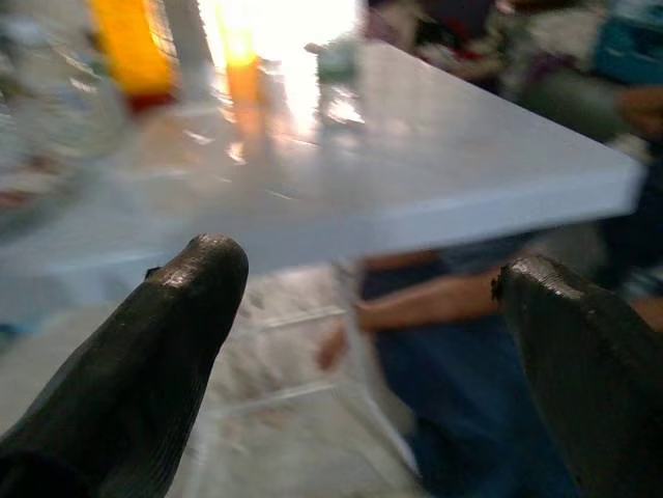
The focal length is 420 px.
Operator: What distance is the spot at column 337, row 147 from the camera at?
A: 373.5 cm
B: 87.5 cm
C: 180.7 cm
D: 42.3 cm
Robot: D: 42.3 cm
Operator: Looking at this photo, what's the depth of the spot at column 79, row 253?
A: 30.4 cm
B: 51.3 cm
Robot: A: 30.4 cm
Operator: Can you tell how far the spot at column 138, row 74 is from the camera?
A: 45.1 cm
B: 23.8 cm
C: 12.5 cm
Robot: A: 45.1 cm
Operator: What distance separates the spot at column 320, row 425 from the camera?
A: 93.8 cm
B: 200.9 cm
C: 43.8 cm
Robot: A: 93.8 cm
